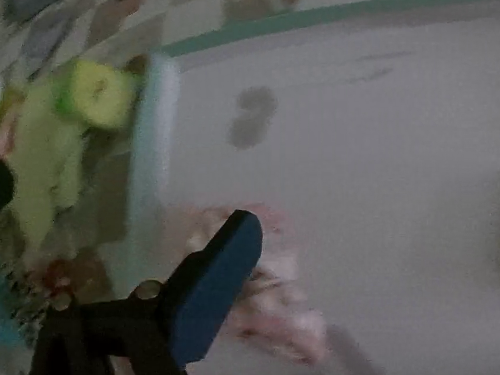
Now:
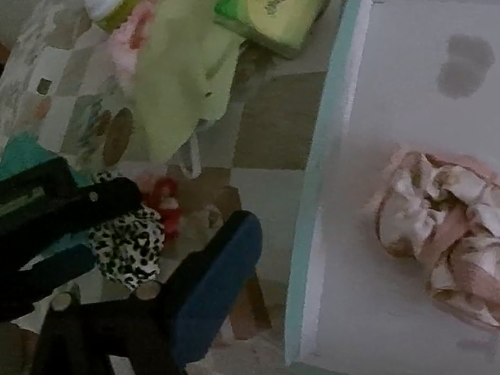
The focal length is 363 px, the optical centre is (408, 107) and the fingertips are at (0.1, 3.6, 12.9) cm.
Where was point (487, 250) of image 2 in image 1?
[267, 291]
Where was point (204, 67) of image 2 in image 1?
[54, 162]
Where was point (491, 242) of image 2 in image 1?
[271, 284]
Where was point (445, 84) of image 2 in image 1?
[235, 138]
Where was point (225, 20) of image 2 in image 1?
[65, 115]
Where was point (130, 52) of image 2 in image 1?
[6, 156]
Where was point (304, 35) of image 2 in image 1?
[126, 115]
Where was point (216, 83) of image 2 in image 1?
[65, 173]
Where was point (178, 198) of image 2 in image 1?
[69, 276]
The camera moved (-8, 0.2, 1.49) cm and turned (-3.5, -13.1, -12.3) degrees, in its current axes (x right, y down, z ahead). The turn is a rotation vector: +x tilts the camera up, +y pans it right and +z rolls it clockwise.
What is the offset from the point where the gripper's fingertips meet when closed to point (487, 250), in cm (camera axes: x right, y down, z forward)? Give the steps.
Same point in image 1: (267, 291)
Lens distortion: too large to triangulate
Estimated depth ≈ 14.5 cm
Right of the camera ≈ 3.4 cm
Down from the camera ≈ 6.2 cm
Offset = (right, down, depth) - fingertips = (3.4, 6.2, 14.5) - (0.1, 3.6, 12.9) = (3.3, 2.6, 1.6) cm
Would the fingertips close on that exact spot? no
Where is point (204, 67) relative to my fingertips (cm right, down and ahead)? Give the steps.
Same point in image 1: (54, 162)
Lens distortion: too large to triangulate
Estimated depth ≈ 19.8 cm
Right of the camera ≈ -12.6 cm
Down from the camera ≈ -2.5 cm
Offset = (right, down, depth) - fingertips = (-12.6, -2.5, 19.8) - (0.1, 3.6, 12.9) = (-12.7, -6.1, 6.9) cm
Would the fingertips close on that exact spot? no
